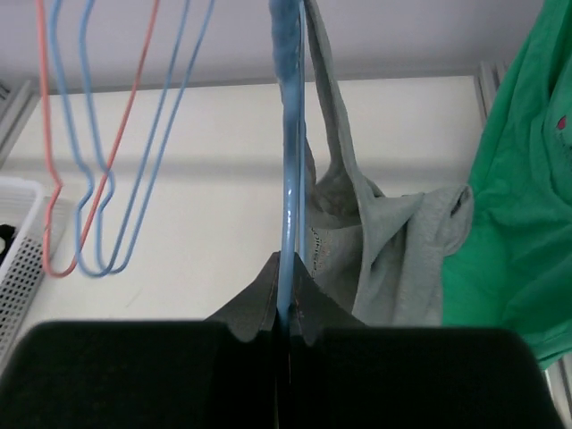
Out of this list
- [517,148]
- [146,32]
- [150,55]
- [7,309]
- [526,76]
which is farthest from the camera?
[150,55]

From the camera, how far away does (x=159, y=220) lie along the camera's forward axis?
0.636 metres

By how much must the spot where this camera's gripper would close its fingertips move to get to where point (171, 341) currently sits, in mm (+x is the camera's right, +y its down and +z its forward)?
(-10, -6, -117)

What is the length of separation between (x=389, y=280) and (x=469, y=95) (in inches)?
16.37

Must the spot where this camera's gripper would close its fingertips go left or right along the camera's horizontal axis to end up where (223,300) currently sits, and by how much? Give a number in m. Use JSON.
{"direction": "left", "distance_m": 0.098}

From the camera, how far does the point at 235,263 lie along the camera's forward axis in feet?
1.882

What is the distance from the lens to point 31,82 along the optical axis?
83.6 centimetres

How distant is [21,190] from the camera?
0.606 metres

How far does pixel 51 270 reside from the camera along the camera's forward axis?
620 millimetres

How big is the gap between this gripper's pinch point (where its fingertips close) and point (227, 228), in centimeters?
46.6

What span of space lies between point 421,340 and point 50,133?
0.944 m

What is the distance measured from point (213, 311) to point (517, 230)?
42.5cm

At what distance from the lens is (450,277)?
44.8cm

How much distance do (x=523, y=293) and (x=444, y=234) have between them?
0.128m

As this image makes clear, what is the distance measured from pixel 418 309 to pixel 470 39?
1.619 feet

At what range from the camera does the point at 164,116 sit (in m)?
0.751

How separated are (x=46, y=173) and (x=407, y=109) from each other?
75.4 centimetres

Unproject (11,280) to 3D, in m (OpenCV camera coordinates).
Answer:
(-0.435, 0.097, 0.545)

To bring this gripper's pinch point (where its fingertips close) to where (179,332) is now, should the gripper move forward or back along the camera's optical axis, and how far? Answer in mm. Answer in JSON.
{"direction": "back", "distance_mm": 116}

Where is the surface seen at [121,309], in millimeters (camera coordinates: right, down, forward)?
(-274, 150, 572)

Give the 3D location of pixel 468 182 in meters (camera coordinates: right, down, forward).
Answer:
(0.259, -0.051, 0.493)

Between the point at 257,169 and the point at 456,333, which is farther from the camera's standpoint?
the point at 257,169

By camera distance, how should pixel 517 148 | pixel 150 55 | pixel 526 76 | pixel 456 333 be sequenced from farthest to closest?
pixel 150 55 > pixel 517 148 > pixel 526 76 > pixel 456 333

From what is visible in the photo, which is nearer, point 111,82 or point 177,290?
point 177,290

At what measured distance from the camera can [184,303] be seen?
1.832 feet

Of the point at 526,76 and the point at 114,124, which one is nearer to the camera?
the point at 526,76

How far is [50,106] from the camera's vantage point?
83.4cm
